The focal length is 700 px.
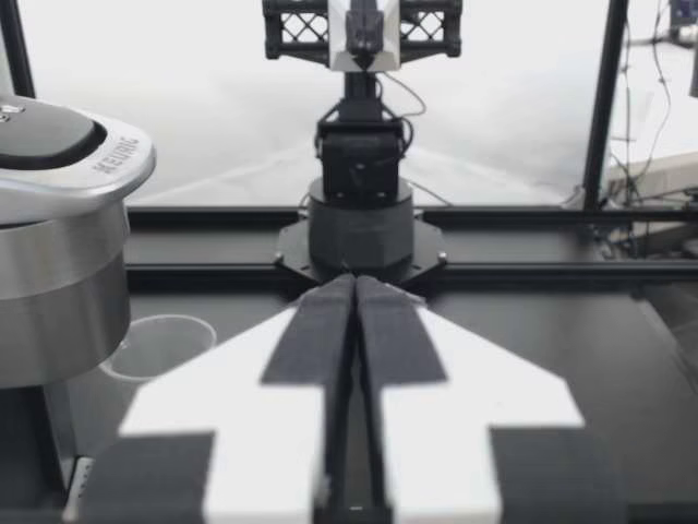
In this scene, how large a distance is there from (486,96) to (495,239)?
0.22m

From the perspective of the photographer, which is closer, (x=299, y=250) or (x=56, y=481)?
(x=56, y=481)

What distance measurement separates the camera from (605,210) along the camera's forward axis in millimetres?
921

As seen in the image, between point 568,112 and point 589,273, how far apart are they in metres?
0.28

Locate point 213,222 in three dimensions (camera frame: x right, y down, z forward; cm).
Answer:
(-21.1, -4.9, 93.0)

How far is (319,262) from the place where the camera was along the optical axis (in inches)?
29.02

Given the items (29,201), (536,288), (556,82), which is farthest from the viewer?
(556,82)

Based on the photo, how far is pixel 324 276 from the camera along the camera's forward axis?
0.72 meters

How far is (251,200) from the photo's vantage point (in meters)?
1.02

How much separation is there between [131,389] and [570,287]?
1.566ft

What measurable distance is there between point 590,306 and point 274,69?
51.0 centimetres

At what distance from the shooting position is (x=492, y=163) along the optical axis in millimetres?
1007

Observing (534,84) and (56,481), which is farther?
(534,84)

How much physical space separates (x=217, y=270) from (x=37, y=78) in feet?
1.35

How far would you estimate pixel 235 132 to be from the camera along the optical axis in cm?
97.3

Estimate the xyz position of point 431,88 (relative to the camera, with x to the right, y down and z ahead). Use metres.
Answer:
(0.083, -0.234, 0.961)

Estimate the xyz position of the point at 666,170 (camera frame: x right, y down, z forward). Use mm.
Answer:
(438, -130, 1029)

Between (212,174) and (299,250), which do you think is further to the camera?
(212,174)

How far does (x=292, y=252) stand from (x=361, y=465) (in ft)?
0.98

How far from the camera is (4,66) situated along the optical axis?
0.89 metres

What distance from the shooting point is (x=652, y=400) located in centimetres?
60.6

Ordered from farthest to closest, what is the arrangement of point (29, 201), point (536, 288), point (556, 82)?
point (556, 82) → point (536, 288) → point (29, 201)

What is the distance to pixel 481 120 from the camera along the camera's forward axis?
3.213 feet
